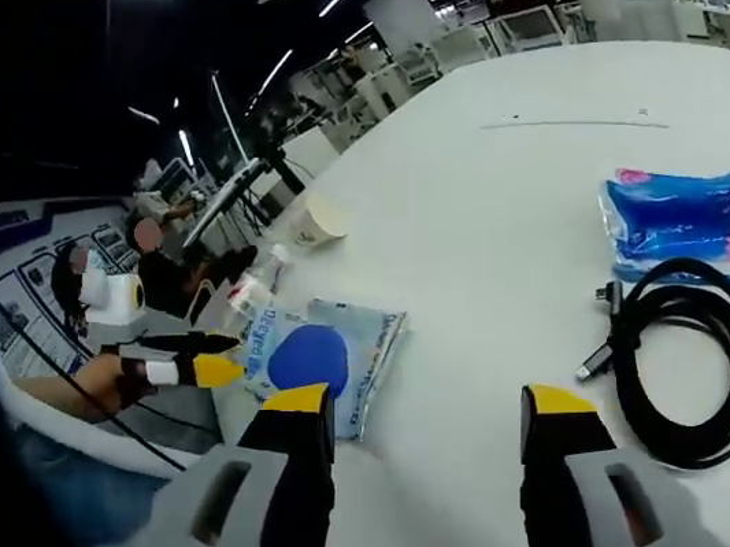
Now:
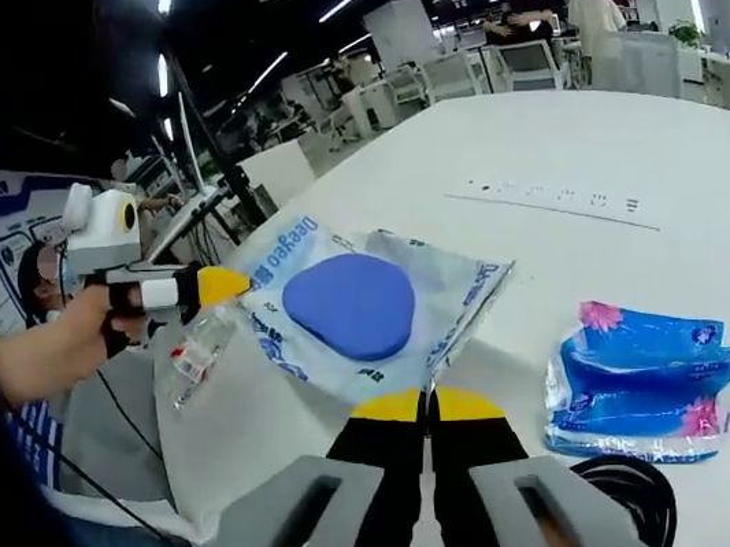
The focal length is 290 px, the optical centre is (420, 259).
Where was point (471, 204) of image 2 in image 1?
[506, 130]
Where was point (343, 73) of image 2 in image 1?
[352, 61]
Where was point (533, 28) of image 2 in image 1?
out of view
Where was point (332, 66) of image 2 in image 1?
[340, 57]
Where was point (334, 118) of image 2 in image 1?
[350, 106]
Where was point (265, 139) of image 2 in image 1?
[282, 136]
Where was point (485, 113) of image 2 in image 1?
[502, 69]
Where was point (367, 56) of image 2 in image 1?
[373, 44]
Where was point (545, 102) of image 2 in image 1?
[555, 54]
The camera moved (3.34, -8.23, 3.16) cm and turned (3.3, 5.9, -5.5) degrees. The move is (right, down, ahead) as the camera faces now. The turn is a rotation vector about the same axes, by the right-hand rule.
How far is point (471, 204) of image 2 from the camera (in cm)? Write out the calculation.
In image 1: (506, 130)
Lens distortion: too large to triangulate
Estimated depth ≈ 36.3 cm
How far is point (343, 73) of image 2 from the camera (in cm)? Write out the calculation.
In image 1: (352, 61)
Lens distortion: too large to triangulate
Estimated depth ≈ 375.6 cm
